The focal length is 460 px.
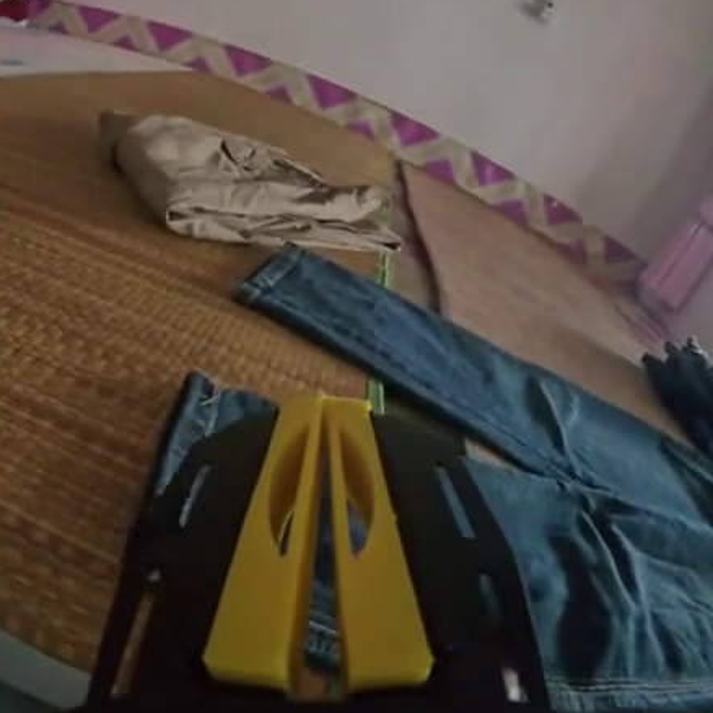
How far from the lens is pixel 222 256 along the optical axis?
51.8 cm

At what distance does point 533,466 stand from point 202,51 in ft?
7.15

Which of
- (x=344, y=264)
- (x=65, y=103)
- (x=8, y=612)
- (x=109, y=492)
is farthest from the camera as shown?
(x=65, y=103)

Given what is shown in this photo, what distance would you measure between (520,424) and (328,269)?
1.005 feet

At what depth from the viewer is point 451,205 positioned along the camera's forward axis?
60.28 inches

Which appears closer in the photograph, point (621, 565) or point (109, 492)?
point (109, 492)

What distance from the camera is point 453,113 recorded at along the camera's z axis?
76.43 inches

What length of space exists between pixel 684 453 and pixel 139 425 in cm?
93.0

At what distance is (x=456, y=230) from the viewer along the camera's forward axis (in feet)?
4.08

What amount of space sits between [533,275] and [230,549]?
1346 mm

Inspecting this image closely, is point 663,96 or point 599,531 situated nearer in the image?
point 599,531

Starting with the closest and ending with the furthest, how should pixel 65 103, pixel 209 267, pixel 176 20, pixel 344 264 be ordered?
pixel 209 267 → pixel 344 264 → pixel 65 103 → pixel 176 20

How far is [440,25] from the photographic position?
173.9cm

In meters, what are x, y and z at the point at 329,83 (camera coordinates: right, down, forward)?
(-0.107, -1.218, 1.881)

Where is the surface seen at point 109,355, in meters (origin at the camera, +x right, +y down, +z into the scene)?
(-0.186, -0.003, 0.321)

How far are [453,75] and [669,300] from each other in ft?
4.81

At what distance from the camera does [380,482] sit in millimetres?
93

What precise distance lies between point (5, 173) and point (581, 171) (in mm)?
2303

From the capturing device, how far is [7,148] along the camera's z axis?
0.53m

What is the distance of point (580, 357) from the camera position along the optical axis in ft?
2.96

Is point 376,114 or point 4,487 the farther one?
point 376,114

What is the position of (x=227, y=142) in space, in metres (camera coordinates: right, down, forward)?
(-0.216, -0.368, 0.730)

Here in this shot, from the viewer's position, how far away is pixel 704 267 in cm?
189.3
